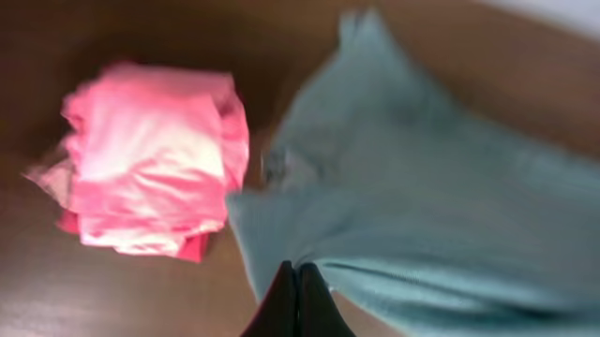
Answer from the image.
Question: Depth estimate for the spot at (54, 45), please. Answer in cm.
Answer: roughly 40.6 cm

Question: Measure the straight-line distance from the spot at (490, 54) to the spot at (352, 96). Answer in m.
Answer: roughly 0.248 m

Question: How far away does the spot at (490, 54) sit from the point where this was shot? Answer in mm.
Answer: roughly 491 mm

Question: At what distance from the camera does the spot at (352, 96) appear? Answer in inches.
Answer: roughly 17.9 in

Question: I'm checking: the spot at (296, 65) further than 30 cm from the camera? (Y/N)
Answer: Y

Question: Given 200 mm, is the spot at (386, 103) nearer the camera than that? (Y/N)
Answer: N

